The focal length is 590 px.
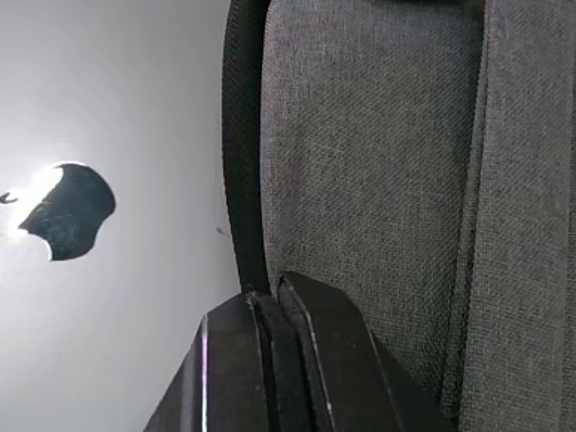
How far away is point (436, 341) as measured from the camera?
0.319 ft

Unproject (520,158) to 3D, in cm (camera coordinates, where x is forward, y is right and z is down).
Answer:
(10.7, 4.0, -1.0)

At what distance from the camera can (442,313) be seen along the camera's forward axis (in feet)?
0.325

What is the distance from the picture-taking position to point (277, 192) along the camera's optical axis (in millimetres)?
104

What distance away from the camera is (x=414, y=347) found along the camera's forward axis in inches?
3.80

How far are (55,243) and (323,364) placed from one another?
0.077 metres

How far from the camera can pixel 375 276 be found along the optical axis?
0.101 meters

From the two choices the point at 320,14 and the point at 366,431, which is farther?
the point at 320,14

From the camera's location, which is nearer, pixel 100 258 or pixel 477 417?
pixel 477 417

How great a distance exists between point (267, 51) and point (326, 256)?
0.143 feet

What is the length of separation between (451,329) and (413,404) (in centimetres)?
3.3

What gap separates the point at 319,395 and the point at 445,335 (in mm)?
39

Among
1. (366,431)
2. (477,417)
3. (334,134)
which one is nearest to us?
(366,431)

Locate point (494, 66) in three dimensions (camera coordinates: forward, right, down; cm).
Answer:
(11.3, 3.7, -2.7)

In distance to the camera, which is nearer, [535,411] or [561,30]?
[535,411]

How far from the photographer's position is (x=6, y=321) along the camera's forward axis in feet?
0.381

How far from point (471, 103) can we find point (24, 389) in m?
0.103

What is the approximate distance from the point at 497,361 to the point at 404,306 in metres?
0.016

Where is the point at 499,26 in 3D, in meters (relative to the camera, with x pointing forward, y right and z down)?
(0.117, 0.039, -0.035)

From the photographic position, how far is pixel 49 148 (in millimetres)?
133

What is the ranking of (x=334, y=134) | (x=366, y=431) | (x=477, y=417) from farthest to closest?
(x=334, y=134), (x=477, y=417), (x=366, y=431)

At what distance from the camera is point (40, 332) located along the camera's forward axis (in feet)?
0.375

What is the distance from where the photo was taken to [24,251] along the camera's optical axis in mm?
122
